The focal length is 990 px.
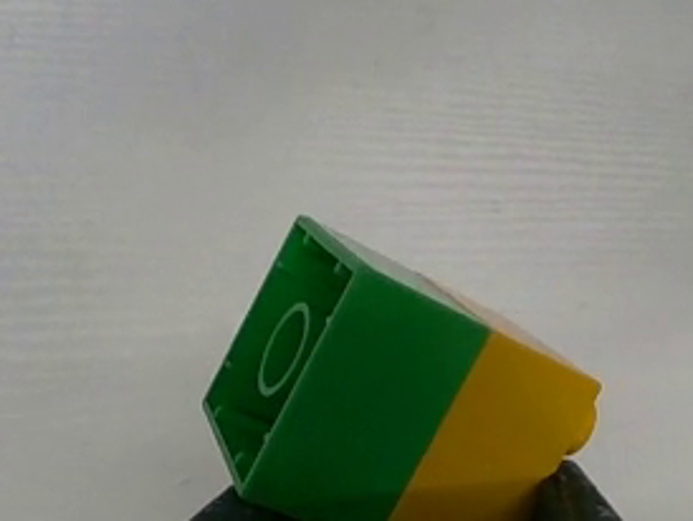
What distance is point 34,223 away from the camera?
0.292 metres

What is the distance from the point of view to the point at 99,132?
0.967 feet

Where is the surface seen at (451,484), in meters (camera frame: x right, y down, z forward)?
(0.013, 0.028, 0.123)

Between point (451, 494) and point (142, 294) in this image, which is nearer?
point (451, 494)

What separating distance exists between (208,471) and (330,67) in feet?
0.428

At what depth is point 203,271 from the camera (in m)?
0.306

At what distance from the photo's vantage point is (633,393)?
351 millimetres

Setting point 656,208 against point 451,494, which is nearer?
point 451,494

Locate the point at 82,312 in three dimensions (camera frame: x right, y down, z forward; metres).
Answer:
(-0.076, 0.016, 0.297)

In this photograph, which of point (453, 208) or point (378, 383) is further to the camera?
point (453, 208)

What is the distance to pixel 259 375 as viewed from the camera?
0.136m

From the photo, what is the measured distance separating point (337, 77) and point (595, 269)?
111 mm

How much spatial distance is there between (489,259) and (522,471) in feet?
0.686

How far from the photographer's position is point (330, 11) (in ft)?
1.018

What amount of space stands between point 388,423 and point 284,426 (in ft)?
0.041

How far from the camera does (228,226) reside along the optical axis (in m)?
0.307

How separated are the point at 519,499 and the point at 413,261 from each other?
20.0 centimetres

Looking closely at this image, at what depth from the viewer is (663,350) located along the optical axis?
353mm

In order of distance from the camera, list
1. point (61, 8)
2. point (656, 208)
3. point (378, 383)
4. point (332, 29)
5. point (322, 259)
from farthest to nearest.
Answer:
point (656, 208) → point (332, 29) → point (61, 8) → point (322, 259) → point (378, 383)

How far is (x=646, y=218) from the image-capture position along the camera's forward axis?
13.63 inches

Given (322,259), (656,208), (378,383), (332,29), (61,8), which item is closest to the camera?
(378,383)

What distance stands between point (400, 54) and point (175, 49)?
0.225 ft

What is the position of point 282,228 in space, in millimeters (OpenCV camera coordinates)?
(-19, -9, 311)
